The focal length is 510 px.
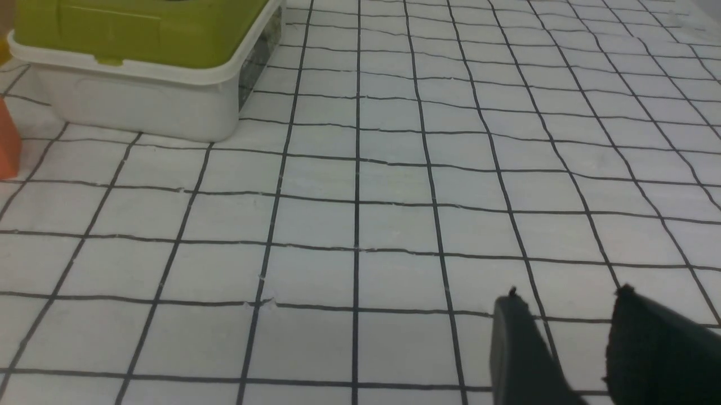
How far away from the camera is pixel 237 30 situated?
1.281 feet

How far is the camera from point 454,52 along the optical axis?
0.577m

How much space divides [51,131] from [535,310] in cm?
39.4

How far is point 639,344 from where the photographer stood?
0.108 m

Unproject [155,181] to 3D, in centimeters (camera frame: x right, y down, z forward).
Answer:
(-15.9, -2.2, 37.8)

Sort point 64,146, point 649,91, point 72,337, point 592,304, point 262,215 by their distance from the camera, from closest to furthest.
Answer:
1. point 72,337
2. point 592,304
3. point 262,215
4. point 64,146
5. point 649,91

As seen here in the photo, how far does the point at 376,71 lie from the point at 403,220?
227 mm

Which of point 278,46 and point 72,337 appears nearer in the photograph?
point 72,337

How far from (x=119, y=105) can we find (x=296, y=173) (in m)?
0.146

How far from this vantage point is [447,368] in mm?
279

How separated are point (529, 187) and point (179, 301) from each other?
268 mm

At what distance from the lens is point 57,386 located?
0.257 m

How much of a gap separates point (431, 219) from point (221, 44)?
7.67 inches

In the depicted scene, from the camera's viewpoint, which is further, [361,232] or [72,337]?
[361,232]

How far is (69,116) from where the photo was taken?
415mm

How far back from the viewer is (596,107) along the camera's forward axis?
1.652 ft

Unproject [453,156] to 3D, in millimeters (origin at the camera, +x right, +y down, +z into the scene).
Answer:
(69, -46, 427)

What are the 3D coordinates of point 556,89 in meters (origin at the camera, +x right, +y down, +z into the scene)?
(0.190, -0.126, 0.526)

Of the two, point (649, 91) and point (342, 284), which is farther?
point (649, 91)

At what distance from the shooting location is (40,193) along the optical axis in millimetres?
361

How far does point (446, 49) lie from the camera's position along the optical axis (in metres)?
0.581

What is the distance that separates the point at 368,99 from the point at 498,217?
187 mm

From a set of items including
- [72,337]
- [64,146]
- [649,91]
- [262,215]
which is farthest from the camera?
[649,91]
